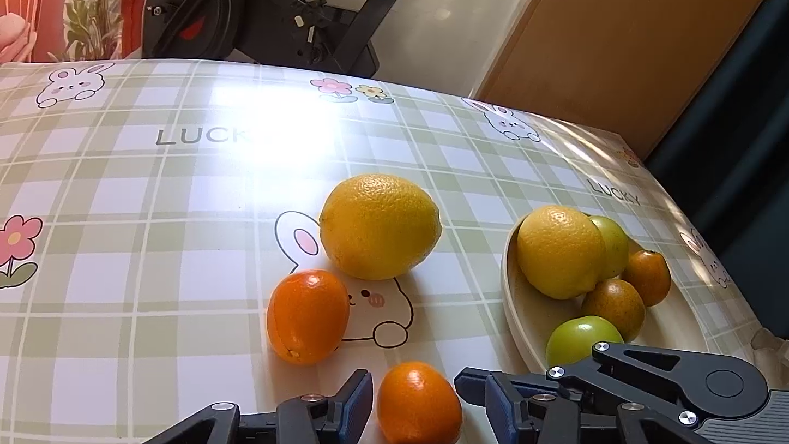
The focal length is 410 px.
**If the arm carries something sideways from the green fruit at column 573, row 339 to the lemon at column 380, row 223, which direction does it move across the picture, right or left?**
left

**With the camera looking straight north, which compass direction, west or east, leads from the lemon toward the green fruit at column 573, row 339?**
east

